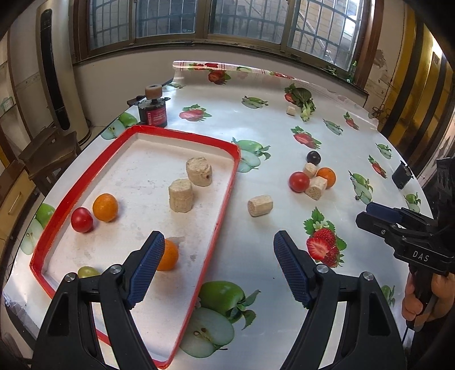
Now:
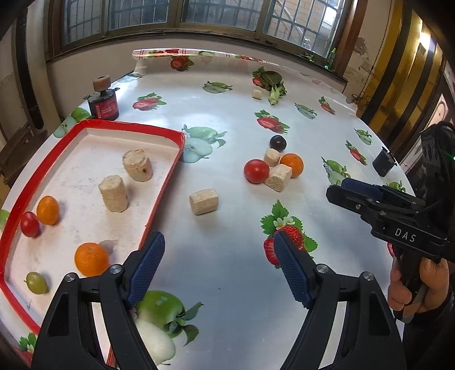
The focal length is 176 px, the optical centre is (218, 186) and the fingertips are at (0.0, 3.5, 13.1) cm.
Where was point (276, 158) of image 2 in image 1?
[313, 171]
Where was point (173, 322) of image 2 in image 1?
[234, 308]
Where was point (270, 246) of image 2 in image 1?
[310, 244]
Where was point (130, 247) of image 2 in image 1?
[196, 243]
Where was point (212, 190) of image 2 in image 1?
[267, 196]
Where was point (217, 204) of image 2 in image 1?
[271, 208]
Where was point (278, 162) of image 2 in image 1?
[315, 175]
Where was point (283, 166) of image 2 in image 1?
[320, 178]
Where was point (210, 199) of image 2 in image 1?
[267, 204]
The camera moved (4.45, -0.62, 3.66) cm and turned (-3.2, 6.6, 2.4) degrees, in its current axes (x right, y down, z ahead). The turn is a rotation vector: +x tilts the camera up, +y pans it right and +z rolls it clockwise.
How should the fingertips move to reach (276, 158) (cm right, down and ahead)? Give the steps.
Same point in image 1: (313, 171)
Lens distortion: too large to triangulate
Depth by eye ≈ 24.3 cm
Right of the camera ≈ 8.4 cm
Down from the camera ≈ -4.1 cm
Offset = (right, down, depth) - fingertips = (8.4, -4.1, 24.3) - (0.0, 3.5, 13.1) = (8.4, -7.6, 11.2) cm
Would the fingertips close on that exact spot? no
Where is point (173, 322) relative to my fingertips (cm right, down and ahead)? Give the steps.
Same point in image 1: (234, 308)
Lens distortion: too large to triangulate
Depth by eye ≈ 11.9 cm
Right of the camera ≈ -4.1 cm
Down from the camera ≈ 12.3 cm
Offset = (right, down, depth) - fingertips = (-4.1, 12.3, 11.9) - (0.0, 3.5, 13.1) = (-4.1, 8.8, -1.2) cm
Would the fingertips close on that exact spot? no
